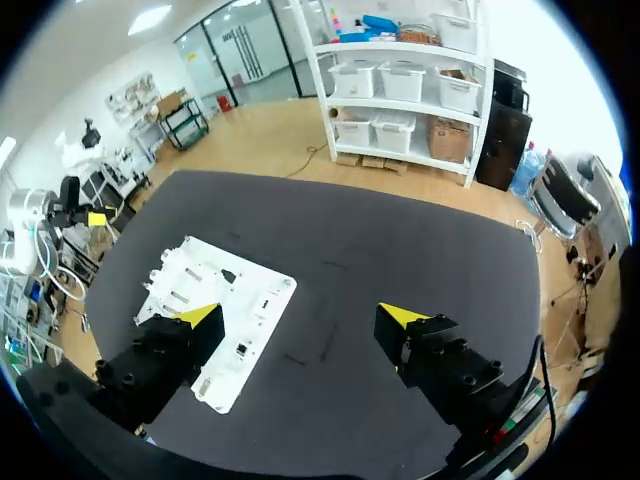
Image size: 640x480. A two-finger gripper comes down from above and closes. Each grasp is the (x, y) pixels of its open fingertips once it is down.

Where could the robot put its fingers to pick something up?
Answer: [[254, 304], [286, 323]]

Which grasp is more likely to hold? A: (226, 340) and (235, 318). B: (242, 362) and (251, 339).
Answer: B

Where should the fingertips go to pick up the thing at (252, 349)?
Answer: [[246, 365], [251, 338]]

